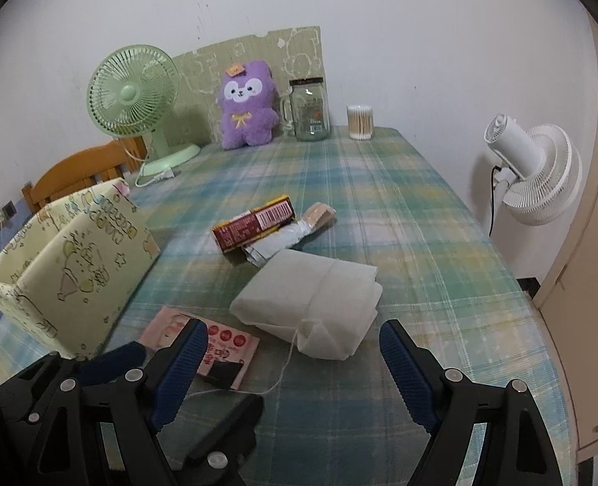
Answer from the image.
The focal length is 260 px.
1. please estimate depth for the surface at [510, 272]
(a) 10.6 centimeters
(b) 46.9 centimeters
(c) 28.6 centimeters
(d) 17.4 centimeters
d
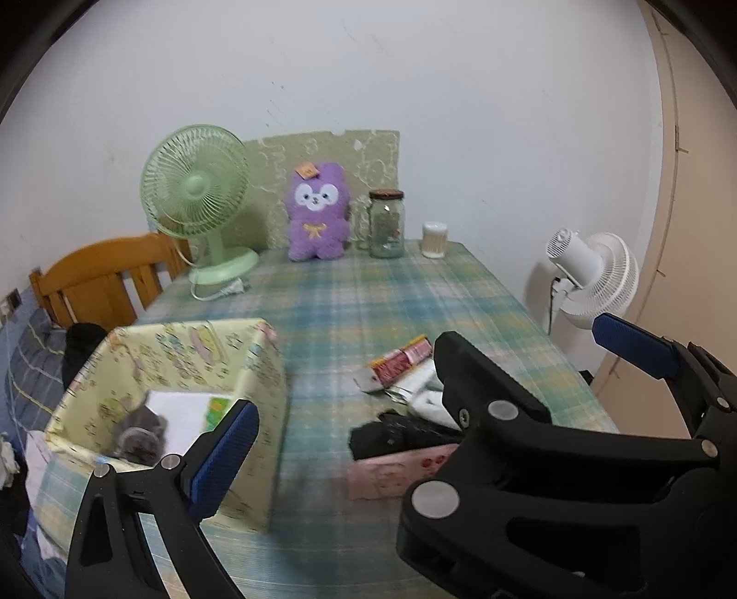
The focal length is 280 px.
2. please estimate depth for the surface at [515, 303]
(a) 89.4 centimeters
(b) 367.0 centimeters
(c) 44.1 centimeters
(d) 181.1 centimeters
c
